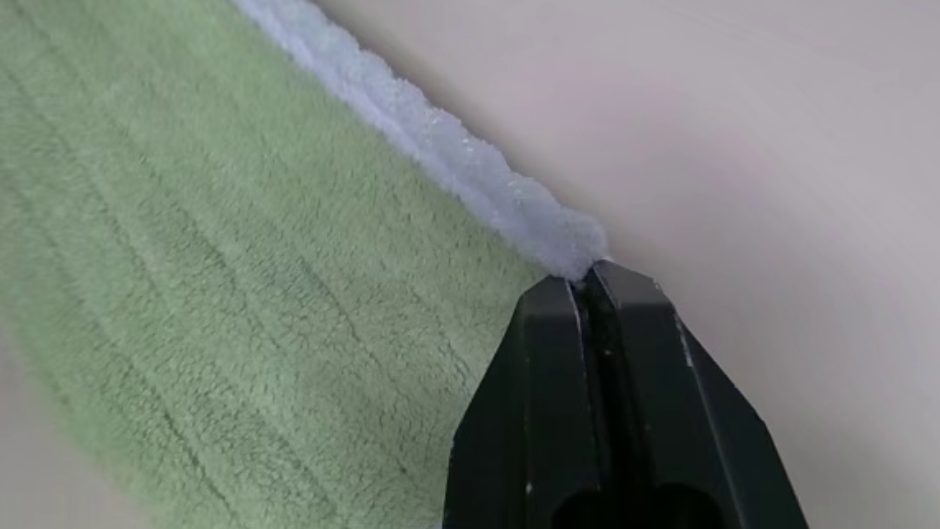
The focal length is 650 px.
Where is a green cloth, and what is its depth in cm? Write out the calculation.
Location: (255, 312)
Edge pixels: (47, 393), (316, 81)
Size in the image = sqrt((316 - 47)^2 + (393 - 81)^2) = 412 px
True size ≈ 7.6 cm
Distance = focal length * true size / size in the image = 650 * 7.6 / 412 = 12.0 cm
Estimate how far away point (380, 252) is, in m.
0.110
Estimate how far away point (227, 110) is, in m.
0.127
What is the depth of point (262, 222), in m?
0.117
